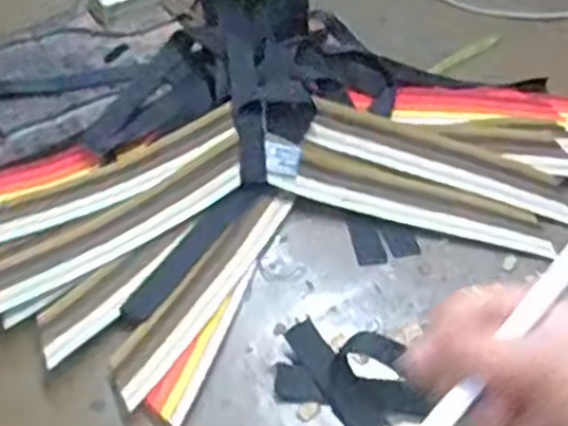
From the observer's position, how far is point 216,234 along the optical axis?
0.50 metres

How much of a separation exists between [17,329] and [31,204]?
90 mm

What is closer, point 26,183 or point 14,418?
point 14,418

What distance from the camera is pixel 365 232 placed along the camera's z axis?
1.654 feet

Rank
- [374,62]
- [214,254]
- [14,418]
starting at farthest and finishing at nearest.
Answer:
[374,62], [214,254], [14,418]

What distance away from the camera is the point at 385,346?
1.359ft

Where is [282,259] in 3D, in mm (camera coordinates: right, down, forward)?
(-1, 28, 493)

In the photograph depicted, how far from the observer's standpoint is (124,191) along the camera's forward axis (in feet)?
1.71

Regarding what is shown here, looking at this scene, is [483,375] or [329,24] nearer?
[483,375]

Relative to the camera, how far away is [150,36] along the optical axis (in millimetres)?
620

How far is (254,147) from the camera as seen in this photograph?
52.0cm

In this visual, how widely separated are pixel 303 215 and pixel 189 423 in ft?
0.49

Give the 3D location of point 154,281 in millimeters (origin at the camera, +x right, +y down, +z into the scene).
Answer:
(-75, 39, 482)

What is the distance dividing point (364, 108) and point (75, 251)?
0.21 meters

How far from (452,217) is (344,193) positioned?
0.228ft

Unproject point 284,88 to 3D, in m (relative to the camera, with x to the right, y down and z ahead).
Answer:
(0.000, -0.083, 0.535)

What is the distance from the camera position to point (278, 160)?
1.706 ft

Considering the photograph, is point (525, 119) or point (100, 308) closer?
point (100, 308)

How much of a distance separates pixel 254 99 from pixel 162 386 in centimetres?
19.4

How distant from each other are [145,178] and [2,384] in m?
0.15

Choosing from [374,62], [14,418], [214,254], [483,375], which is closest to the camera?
[483,375]

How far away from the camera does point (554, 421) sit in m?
0.28

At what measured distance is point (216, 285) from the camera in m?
0.48
